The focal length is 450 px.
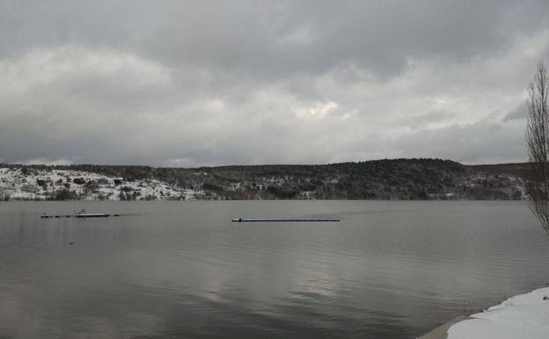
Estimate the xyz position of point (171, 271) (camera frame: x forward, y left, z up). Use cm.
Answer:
(3800, 881, -869)

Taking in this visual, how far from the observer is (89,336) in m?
20.0

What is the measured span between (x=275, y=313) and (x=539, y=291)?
15.2 meters

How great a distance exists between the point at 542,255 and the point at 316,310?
1378 inches

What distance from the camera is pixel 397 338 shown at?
1988 cm

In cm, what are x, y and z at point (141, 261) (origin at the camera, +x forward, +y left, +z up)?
(4362, 1303, -903)

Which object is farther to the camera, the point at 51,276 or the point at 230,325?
the point at 51,276

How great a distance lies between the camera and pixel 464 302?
26.6 meters

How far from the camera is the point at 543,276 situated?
35.9 m

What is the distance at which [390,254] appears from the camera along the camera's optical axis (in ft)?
161

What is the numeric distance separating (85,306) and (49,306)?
2.02m

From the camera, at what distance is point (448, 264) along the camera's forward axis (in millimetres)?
42062

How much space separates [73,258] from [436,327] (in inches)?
1534

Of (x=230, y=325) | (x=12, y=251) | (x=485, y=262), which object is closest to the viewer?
(x=230, y=325)

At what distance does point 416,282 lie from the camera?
33.1 m

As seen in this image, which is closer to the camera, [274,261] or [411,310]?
[411,310]

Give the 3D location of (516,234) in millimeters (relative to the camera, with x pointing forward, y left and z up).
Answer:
(73250, -39656, -10691)

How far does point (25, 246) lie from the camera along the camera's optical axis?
57219 millimetres

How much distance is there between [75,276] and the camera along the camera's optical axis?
1399 inches

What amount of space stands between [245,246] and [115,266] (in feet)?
70.5

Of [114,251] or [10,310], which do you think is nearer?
[10,310]

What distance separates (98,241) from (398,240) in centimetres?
4347

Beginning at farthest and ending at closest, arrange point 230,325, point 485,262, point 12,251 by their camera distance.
point 12,251
point 485,262
point 230,325
